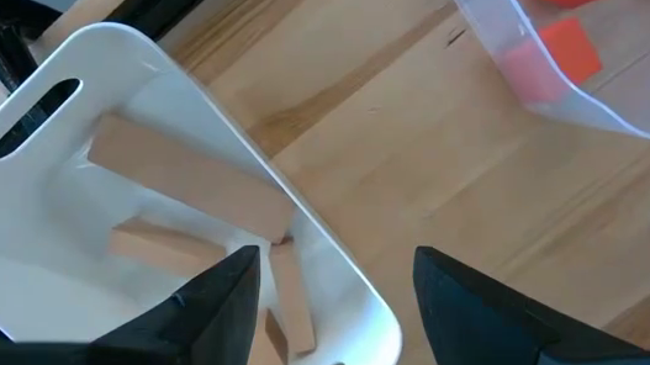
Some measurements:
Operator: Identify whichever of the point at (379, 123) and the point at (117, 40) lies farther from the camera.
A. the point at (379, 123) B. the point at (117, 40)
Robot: A
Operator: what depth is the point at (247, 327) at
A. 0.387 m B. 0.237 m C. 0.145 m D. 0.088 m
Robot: D
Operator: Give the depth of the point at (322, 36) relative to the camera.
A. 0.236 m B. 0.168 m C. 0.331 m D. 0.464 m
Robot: A
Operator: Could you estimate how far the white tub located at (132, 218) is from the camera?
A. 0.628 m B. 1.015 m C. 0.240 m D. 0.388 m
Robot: C
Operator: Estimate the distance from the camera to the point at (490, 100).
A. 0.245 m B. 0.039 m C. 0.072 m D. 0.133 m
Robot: A
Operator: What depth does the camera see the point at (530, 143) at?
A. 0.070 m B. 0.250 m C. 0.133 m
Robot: B
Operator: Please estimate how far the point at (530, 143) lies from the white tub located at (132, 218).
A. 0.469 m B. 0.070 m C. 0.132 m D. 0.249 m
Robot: D
